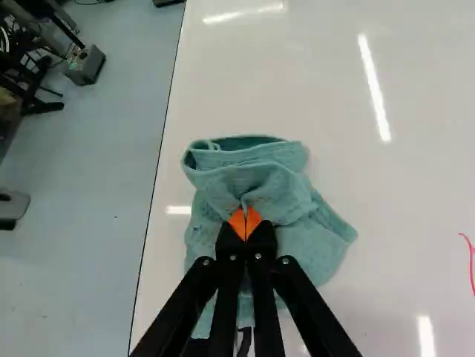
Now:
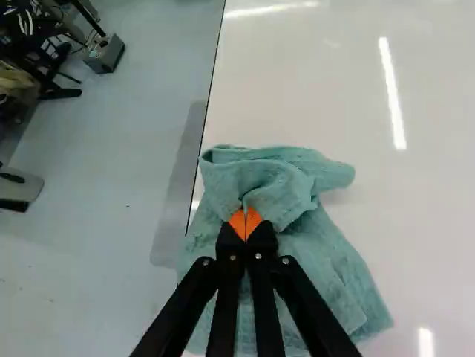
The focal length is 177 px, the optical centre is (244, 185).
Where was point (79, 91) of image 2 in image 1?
[61, 104]
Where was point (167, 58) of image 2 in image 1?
[148, 66]
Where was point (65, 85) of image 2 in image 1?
[47, 99]
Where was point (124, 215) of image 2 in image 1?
[112, 226]
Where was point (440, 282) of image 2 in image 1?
[374, 270]
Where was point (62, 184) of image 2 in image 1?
[48, 199]
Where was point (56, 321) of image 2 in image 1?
[51, 338]
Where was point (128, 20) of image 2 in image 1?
[108, 30]
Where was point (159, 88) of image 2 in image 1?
[141, 96]
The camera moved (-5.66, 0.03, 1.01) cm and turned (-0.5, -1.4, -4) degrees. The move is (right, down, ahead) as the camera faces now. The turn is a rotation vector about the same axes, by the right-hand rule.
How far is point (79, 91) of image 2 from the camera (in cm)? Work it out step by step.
Match in image 1: (61, 104)
Lens distortion: too large to triangulate
Estimated depth ≈ 166.3 cm
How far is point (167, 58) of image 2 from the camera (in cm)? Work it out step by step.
Match in image 1: (148, 66)
Lens distortion: small
Without the rotation = (148, 66) rotated by (0.5, 1.4, 4) degrees = (161, 59)
Parallax in x = 161 - 167 = -6 px, too small to triangulate
Estimated depth ≈ 155.3 cm
